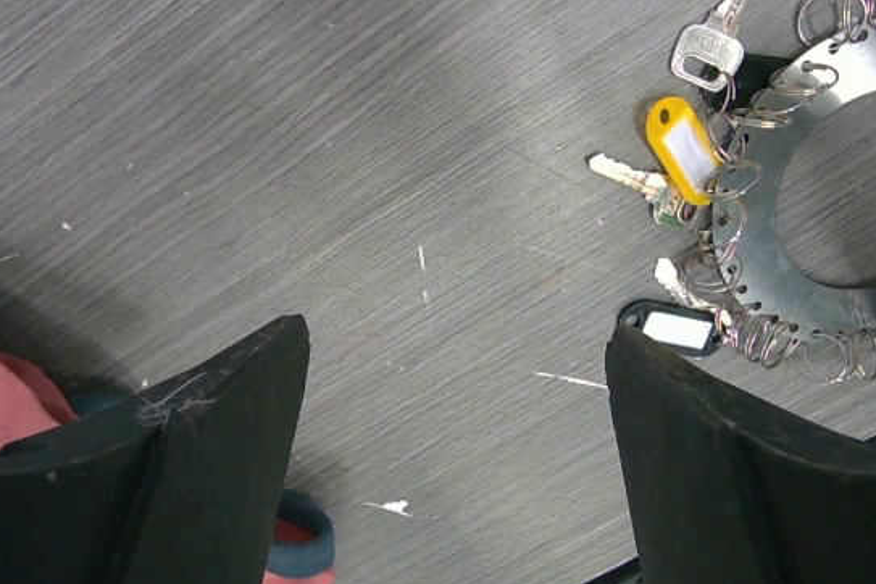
Query: Identify the direction, left or right, in which the plain silver key seen at column 710, row 42 must move to be horizontally centred in the picture.
Result: left
Query: Is the yellow-tagged key seen at column 678, row 136 less broad than 1 cm?
Result: no
Query: To reach the yellow-tagged key seen at column 678, row 136, which vertical direction in the picture must the plain silver key seen at column 710, row 42 travel?
Result: down
